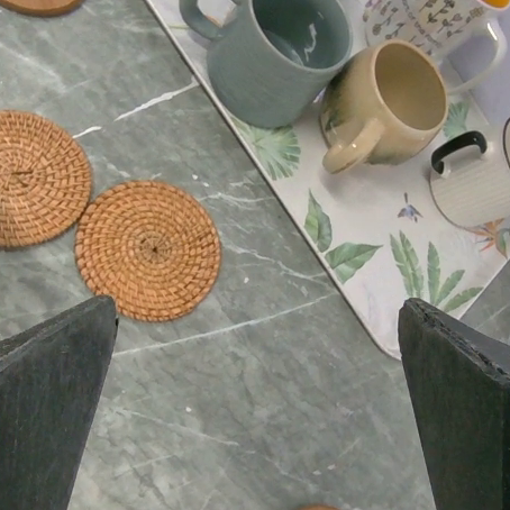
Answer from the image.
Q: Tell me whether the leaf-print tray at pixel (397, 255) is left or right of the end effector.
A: right
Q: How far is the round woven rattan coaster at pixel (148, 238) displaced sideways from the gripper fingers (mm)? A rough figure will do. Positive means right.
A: -88
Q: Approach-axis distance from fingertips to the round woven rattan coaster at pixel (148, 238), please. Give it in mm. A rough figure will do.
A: 155
